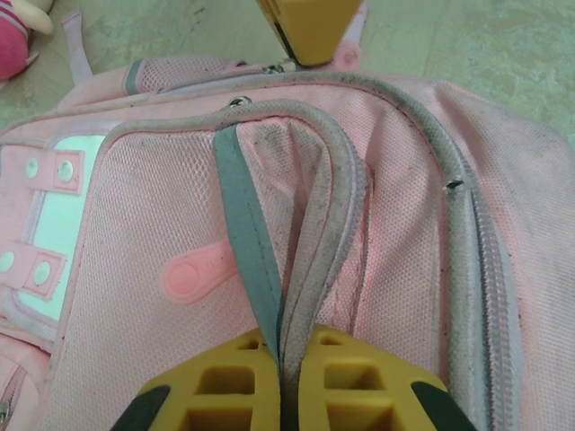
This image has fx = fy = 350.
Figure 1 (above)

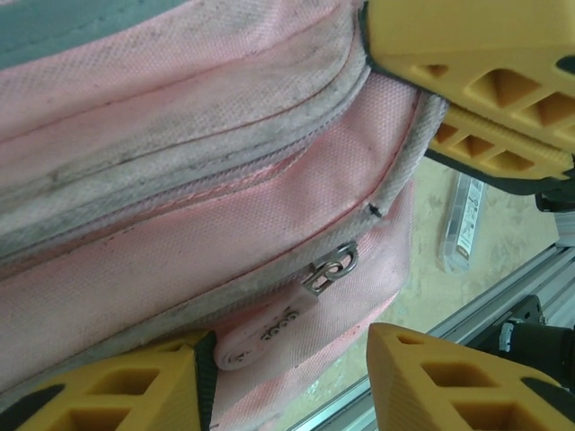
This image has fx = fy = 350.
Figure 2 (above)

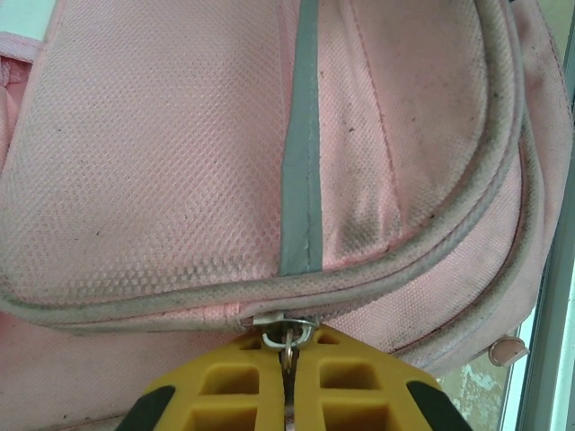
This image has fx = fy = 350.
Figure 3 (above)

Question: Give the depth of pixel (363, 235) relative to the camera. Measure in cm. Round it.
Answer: 8

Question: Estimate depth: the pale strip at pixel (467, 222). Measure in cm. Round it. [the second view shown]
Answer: 38

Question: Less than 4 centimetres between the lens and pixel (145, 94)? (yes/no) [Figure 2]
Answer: No.

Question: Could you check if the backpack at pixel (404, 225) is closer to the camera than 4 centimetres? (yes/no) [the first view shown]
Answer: No.

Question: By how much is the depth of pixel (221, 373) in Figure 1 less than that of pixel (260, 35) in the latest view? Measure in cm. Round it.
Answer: 3

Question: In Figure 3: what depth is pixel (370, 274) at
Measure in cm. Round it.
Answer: 7

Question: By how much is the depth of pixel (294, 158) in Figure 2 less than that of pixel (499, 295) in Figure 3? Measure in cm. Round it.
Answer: 3

